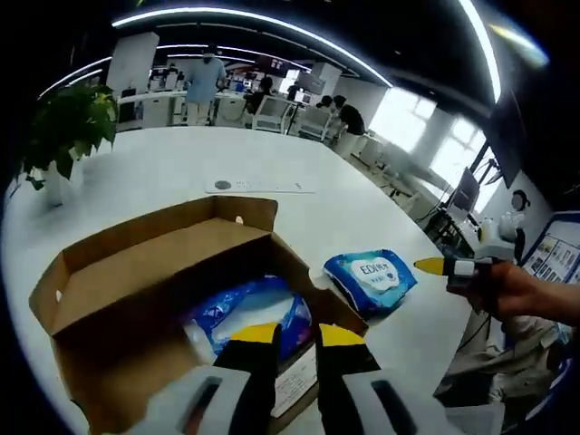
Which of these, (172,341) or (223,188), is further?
(223,188)

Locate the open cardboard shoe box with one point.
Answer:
(136,281)

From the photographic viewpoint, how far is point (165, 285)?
0.141 m

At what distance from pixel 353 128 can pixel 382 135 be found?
190.7 centimetres

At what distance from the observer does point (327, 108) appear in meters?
2.589

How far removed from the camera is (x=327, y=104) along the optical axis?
8.154 ft

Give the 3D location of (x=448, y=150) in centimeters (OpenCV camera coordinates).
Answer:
(316.0, -180.2, 280.8)

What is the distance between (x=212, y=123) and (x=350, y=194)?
2662mm

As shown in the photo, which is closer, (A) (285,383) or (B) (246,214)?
(A) (285,383)

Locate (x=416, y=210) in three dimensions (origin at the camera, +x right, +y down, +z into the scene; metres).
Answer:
(1.389, -0.300, 1.934)

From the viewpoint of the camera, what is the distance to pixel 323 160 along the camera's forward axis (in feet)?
2.655

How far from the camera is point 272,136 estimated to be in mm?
864

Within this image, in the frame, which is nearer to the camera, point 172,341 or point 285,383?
point 285,383

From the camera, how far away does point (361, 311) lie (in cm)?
29.0

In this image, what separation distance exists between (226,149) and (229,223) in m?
0.435

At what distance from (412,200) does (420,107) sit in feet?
10.261

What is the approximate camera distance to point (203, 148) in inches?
21.21

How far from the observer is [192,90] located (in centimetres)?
159.1
